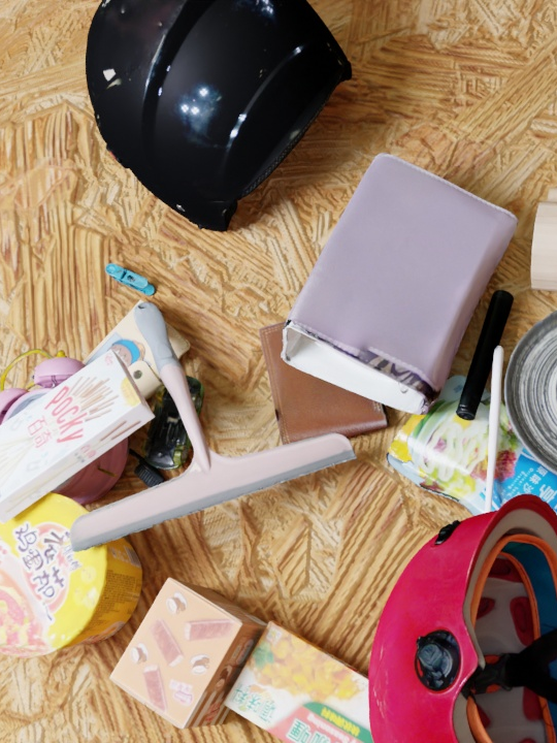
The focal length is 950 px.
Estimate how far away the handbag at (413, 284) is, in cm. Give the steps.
Edge pixels: (446, 180), (347, 391)
True size across the view: about 20.6 cm
Size in the image = sqrt((446 - 347)^2 + (391 - 180)^2) = 233 px
Depth = focal length * true size / size in the image = 950 * 20.6 / 233 = 84.0 cm
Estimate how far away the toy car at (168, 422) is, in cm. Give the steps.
Edge pixels: (187, 375), (165, 470)
True size across the view: about 9.2 cm
Size in the image = sqrt((187 - 165)^2 + (470 - 375)^2) = 98 px
Depth = focal length * true size / size in the image = 950 * 9.2 / 98 = 89.2 cm
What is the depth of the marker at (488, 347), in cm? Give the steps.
Edge pixels: (505, 290), (464, 419)
True size across the view: about 11.9 cm
Size in the image = sqrt((505 - 464)^2 + (419 - 290)^2) = 135 px
Depth = focal length * true size / size in the image = 950 * 11.9 / 135 = 83.7 cm
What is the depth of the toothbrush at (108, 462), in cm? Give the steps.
Edge pixels: (60, 377), (81, 503)
True size across the view: about 12.4 cm
Size in the image = sqrt((81 - 60)^2 + (503 - 377)^2) = 128 px
Depth = focal length * true size / size in the image = 950 * 12.4 / 128 = 92.0 cm
